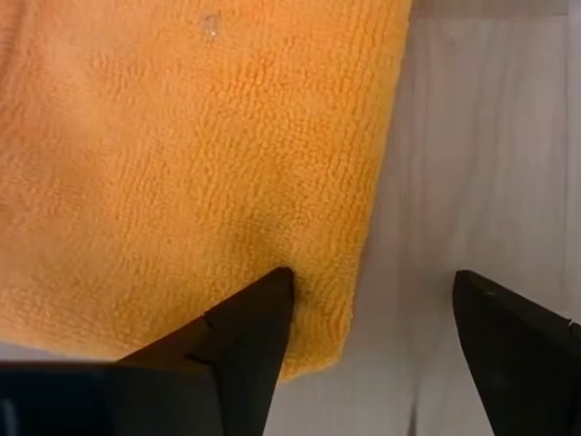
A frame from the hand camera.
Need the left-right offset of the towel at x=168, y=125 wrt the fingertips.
Left: 2.3 in.

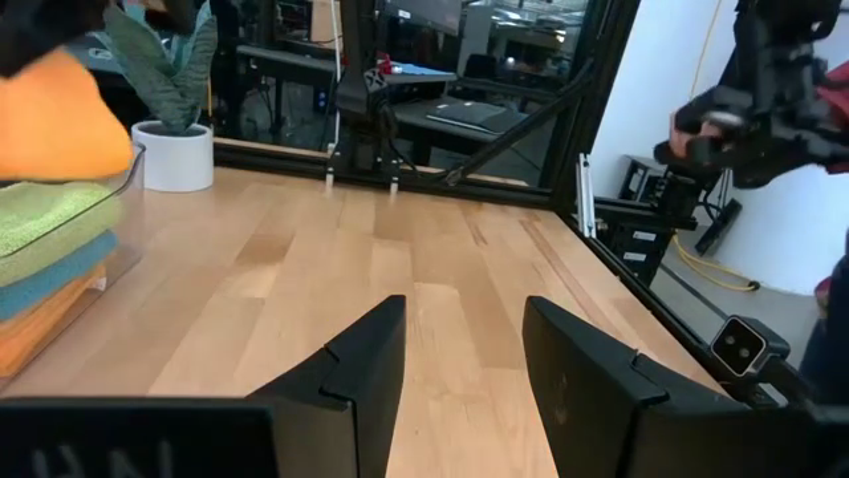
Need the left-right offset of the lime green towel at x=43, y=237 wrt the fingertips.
Left: 9.9 in.

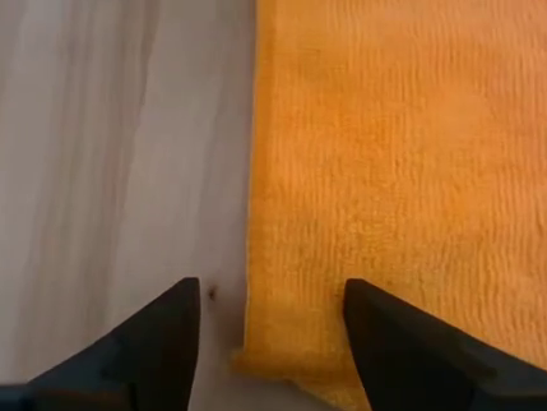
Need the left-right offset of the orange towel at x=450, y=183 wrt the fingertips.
Right: 1.9 in.

